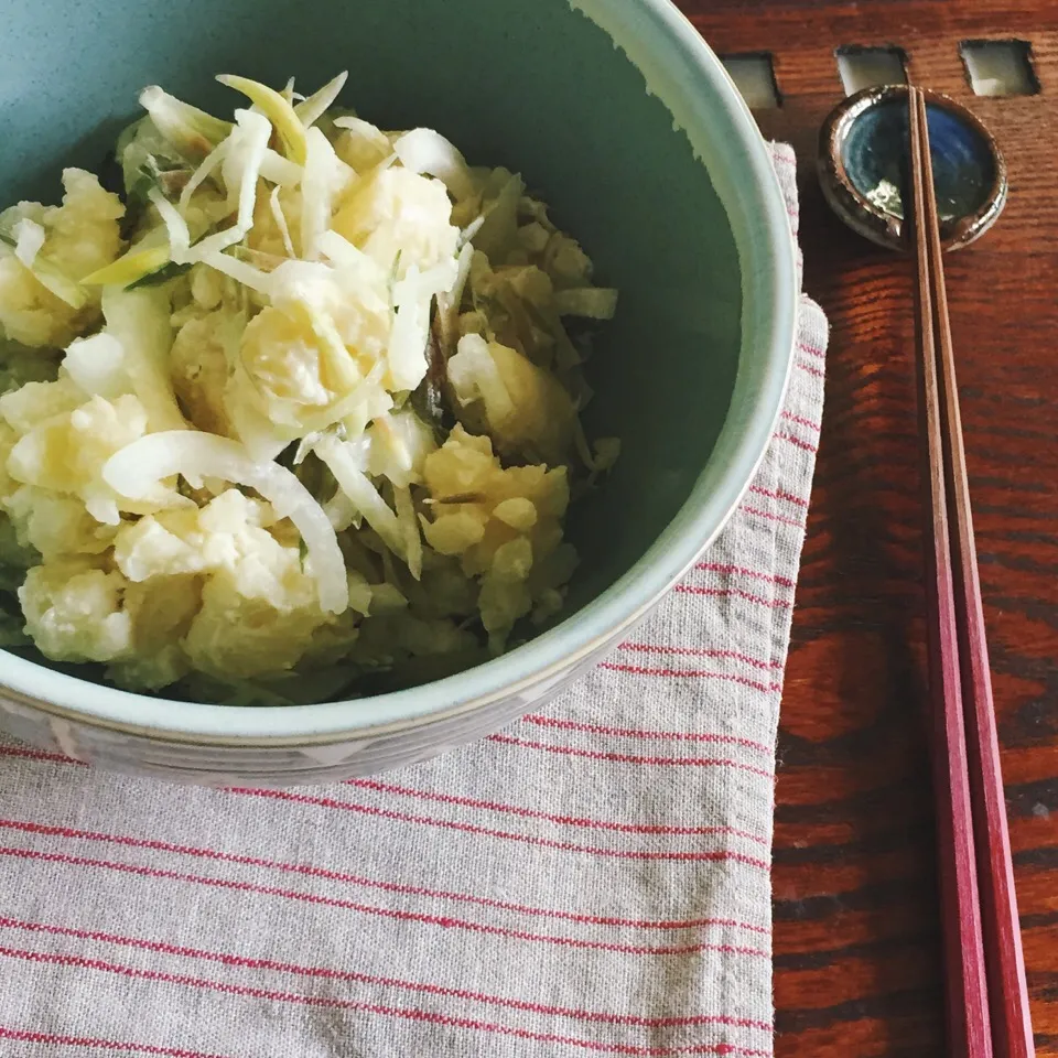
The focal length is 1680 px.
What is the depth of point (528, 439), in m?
0.323
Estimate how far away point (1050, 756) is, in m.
0.363
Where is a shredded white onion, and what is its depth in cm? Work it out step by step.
Position in the image: (241, 472)
Edge pixels: (133, 441), (343, 558)
Size in pixels = sqrt((343 - 133)^2 + (558 - 441)^2) = 240 px
Physical size ≈ 4.2 cm
Distance = focal length * physical size / size in pixels = 1680 * 4.2 / 240 = 29.4 cm
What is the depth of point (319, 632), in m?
0.302
